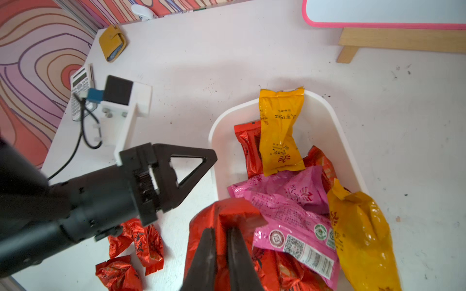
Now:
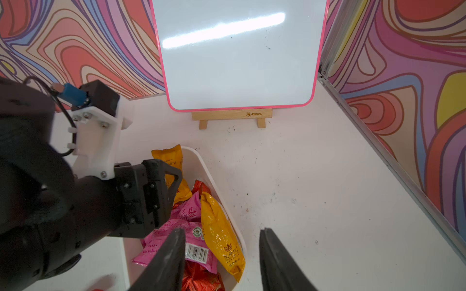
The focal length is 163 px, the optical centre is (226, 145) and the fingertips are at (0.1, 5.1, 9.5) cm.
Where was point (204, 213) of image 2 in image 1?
[360, 227]
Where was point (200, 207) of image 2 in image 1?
[319, 192]
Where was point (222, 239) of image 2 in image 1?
[378, 277]
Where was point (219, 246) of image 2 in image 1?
[369, 283]
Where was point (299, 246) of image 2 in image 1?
out of view
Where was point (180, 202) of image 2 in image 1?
[285, 171]
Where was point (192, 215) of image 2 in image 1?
[306, 199]
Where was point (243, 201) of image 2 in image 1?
[395, 202]
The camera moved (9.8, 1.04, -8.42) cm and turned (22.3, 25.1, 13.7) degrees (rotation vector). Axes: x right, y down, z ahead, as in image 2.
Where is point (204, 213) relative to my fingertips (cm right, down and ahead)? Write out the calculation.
Same point in image 1: (360, 227)
Lens distortion: small
Without the rotation = (360, 227) rotated by (-22.3, -25.1, -13.7) degrees = (306, 262)
Shift in x = 306 − 204 = 102 px
Pixels from centre = 306 − 226 = 80 px
Depth = (focal length × move right − pixels from centre × move ahead) / shift = (163 × 9.8 − 80 × (-8.42)) / 102 = (1597.4 − (-673.6)) / 102 = 2271 / 102 = 22.3 cm
Right of the camera ≈ -3.0 cm
Down from the camera ≈ 8.7 cm
Offset = (right, down, depth) − fingertips = (-3.0, 8.7, 22.3) − (0.1, 5.1, 9.5) = (-3.1, 3.6, 12.8) cm
Between the fingers? no
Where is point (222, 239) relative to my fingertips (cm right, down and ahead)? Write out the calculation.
Same point in image 1: (378, 277)
Lens distortion: small
Without the rotation = (378, 277) rotated by (-22.3, -25.1, -13.7) degrees = (340, 309)
Shift in x = 340 − 222 = 118 px
Pixels from centre = 340 − 226 = 114 px
Depth = (focal length × move right − pixels from centre × move ahead) / shift = (163 × 9.8 − 114 × (-8.42)) / 118 = (1597.4 − (-959.88)) / 118 = 2557.28 / 118 = 21.7 cm
Right of the camera ≈ -0.4 cm
Down from the camera ≈ 11.7 cm
Offset = (right, down, depth) − fingertips = (-0.4, 11.7, 21.7) − (0.1, 5.1, 9.5) = (-0.5, 6.6, 12.2) cm
Between the fingers? no
